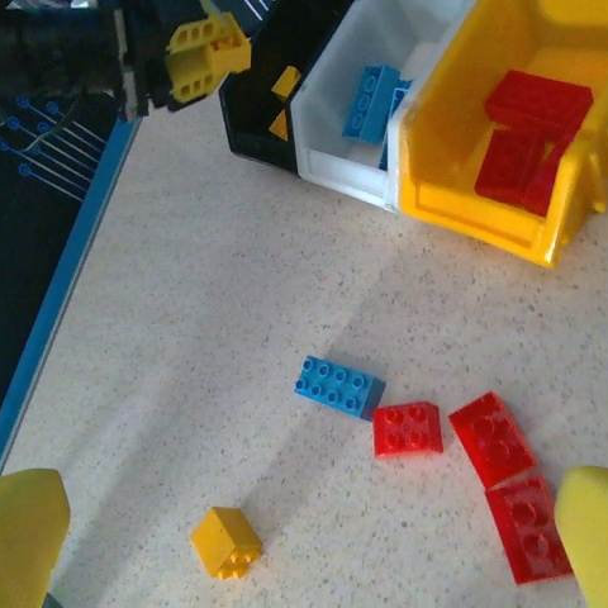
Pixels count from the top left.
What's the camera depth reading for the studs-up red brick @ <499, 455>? 27.9 centimeters
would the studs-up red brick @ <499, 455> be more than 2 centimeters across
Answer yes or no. Yes
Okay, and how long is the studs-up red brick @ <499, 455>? 4.6 centimeters
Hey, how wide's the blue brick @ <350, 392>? 3.1 centimeters
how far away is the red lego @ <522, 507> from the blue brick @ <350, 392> 13.2 centimeters
